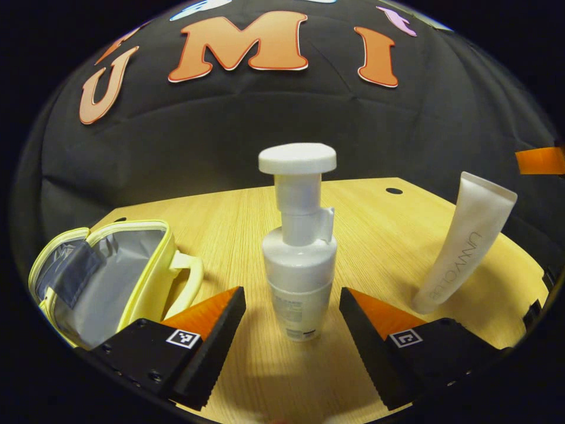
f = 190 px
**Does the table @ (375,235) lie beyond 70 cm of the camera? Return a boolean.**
False

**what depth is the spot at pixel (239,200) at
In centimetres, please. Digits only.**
49.8

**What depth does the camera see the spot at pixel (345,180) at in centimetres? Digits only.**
59.9

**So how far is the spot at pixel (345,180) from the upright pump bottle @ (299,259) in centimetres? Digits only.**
56.2

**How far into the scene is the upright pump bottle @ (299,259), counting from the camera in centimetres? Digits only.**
9.7

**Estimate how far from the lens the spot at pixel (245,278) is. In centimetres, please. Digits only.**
23.8

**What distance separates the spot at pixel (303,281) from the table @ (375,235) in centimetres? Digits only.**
25.8

